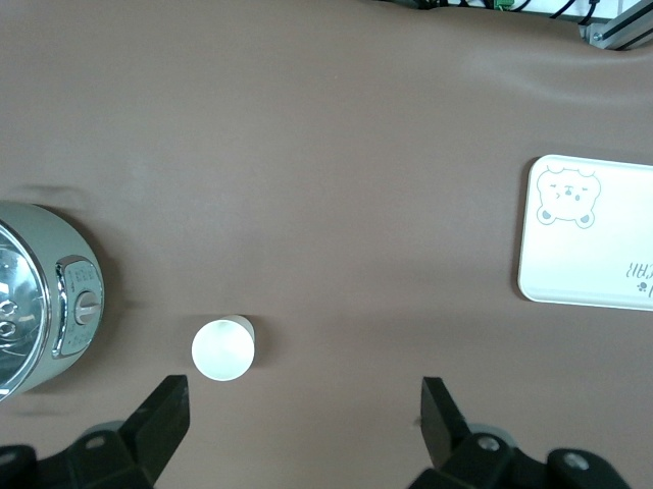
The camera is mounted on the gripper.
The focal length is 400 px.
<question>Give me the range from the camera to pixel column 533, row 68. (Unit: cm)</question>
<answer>roughly 58.8 cm</answer>
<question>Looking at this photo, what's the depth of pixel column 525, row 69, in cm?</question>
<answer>roughly 58.8 cm</answer>
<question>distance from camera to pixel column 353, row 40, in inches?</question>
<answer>roughly 22.4 in</answer>
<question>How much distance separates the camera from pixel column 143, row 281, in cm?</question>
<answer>roughly 56.3 cm</answer>
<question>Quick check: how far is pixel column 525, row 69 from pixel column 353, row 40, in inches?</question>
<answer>roughly 10.3 in</answer>
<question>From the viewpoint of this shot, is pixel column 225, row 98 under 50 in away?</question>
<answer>yes</answer>
